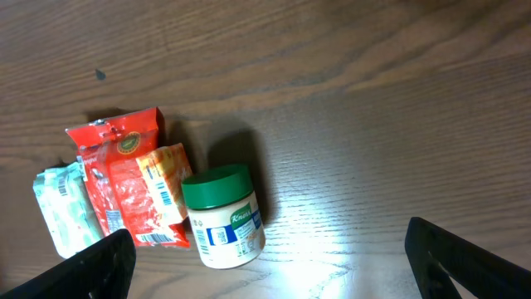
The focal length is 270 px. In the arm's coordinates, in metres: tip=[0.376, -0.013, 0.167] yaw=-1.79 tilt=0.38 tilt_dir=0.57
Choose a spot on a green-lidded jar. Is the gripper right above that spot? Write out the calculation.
Green-lidded jar: pixel (218, 190)
Going straight down, the gripper lands at: (313, 155)
Error right in the picture ≈ -0.075 m
Error up in the picture ≈ -0.024 m
Picture right, in the arm's axes = (cos(yaw), sin(yaw)) = (cos(-1.79), sin(-1.79)) = (-0.217, -0.976)
Picture up, in the arm's axes = (-sin(yaw), cos(yaw)) = (0.976, -0.217)
Move = error right * picture right + error up * picture up = -0.075 * (-0.217, -0.976) + (-0.024) * (0.976, -0.217) = (-0.007, 0.078) m
New position = tip + move = (0.376, -0.013) + (-0.007, 0.078) = (0.369, 0.065) m
Length of the move = sqrt((-0.007)^2 + 0.078^2) = 0.078 m
Lined up (within 0.02 m)? 0.078 >= 0.02, so no
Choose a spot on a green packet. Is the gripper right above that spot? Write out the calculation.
Green packet: pixel (60, 190)
Going straight down, the gripper lands at: (313, 155)
Error right in the picture ≈ -0.312 m
Error up in the picture ≈ -0.059 m
Picture right, in the arm's axes = (cos(yaw), sin(yaw)) = (cos(-1.79), sin(-1.79)) = (-0.217, -0.976)
Picture up, in the arm's axes = (-sin(yaw), cos(yaw)) = (0.976, -0.217)
Move = error right * picture right + error up * picture up = -0.312 * (-0.217, -0.976) + (-0.059) * (0.976, -0.217) = (0.010, 0.317) m
New position = tip + move = (0.376, -0.013) + (0.010, 0.317) = (0.386, 0.304) m
Length of the move = sqrt(0.010^2 + 0.317^2) = 0.317 m
Lined up (within 0.02 m)? 0.317 >= 0.02, so no
